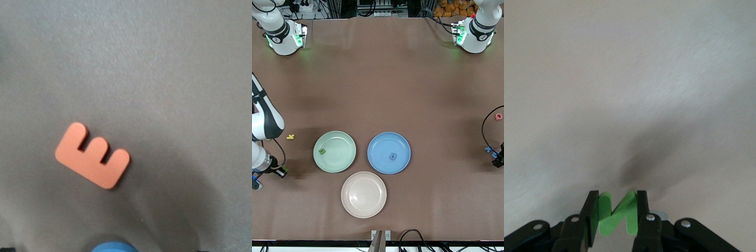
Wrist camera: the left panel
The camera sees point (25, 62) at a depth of 146 millimetres.
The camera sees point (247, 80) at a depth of 143 millimetres.
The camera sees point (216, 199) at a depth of 144 millimetres.
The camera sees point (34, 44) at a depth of 146 millimetres.
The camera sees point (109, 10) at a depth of 144 millimetres.
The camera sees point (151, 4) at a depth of 144 millimetres.
